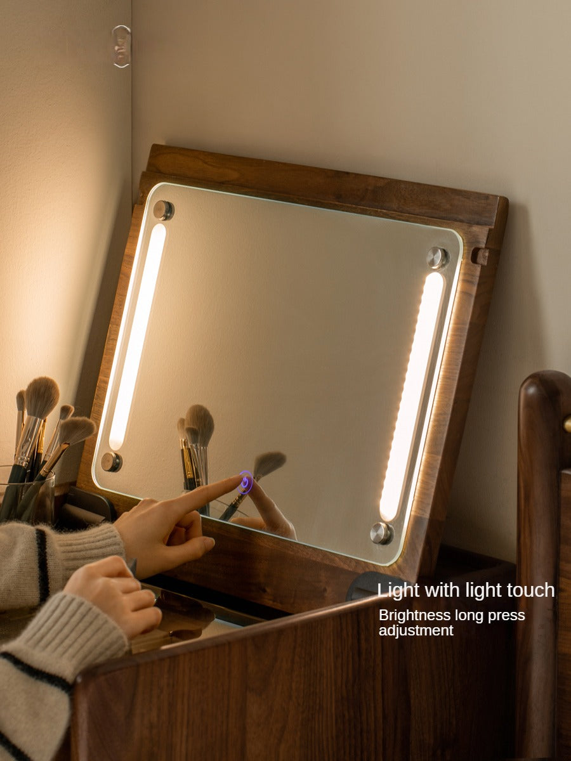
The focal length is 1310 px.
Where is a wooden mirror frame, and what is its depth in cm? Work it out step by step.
Pixel: (472, 297)
Edge pixels: (305, 609), (354, 175)
Size in pixels = sqrt((354 - 305)^2 + (609 - 175)^2) = 437 px
Real size: about 51.1 cm
Depth = focal length * real size / size in pixels = 1310 * 51.1 / 437 = 153.2 cm
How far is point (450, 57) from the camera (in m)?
1.516
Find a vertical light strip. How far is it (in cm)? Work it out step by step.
Pixel: (411, 396)
Edge pixels: (386, 519), (436, 273)
Size in pixels = sqrt((436 - 386)^2 + (519 - 273)^2) = 251 px
Real size: about 28.8 cm
Depth = focal length * real size / size in pixels = 1310 * 28.8 / 251 = 150.3 cm
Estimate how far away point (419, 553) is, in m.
1.461
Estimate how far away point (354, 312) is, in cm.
154.8
